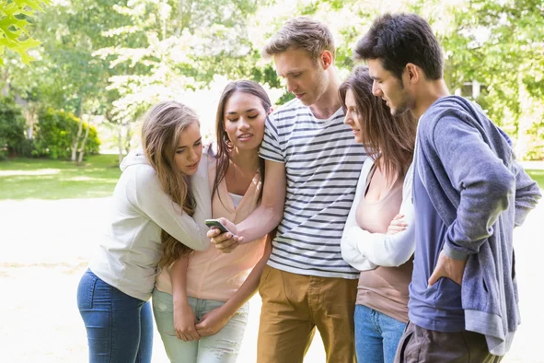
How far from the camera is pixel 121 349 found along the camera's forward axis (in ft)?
9.59

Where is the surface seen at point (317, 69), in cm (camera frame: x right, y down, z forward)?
(19, -48, 291)

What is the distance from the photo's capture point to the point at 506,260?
1973 mm

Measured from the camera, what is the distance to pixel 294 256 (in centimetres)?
289

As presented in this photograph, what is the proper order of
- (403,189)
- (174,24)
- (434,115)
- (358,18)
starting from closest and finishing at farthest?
(434,115) → (403,189) → (358,18) → (174,24)

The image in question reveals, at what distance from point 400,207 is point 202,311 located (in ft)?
3.42

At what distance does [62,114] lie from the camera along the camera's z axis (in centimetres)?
2819

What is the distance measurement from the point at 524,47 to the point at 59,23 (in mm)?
15993

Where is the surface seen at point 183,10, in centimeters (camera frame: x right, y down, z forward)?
(-293, -567, 2232)

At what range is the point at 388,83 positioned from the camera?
210 cm

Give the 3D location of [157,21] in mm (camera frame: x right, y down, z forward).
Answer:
(-3544, -4958, 20883)

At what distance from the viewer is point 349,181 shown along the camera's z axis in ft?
9.31

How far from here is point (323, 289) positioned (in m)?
2.81

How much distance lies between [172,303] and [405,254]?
1129mm

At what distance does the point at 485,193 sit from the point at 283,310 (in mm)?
1377

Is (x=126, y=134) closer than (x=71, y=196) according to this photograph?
No

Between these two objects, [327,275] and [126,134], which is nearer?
[327,275]

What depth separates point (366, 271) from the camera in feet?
8.58

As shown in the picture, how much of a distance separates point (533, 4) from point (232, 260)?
15.4 meters

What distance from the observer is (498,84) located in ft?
79.6

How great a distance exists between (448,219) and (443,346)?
0.37m

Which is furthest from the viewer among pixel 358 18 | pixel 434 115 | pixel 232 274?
pixel 358 18

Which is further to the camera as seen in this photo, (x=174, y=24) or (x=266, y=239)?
(x=174, y=24)
